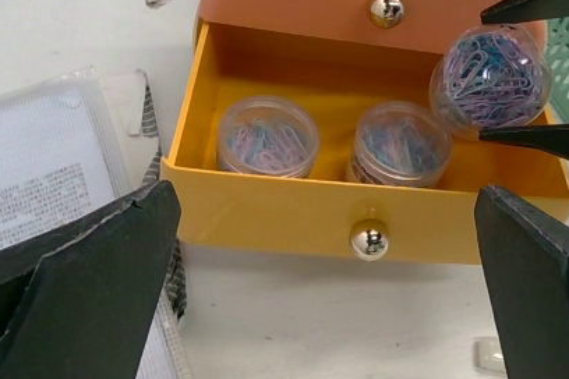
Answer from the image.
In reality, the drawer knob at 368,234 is 0.8 inches wide.
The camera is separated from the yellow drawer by 16.6 inches.
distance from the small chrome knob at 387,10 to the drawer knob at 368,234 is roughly 4.9 inches
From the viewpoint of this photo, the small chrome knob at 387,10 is 12.1 inches away.
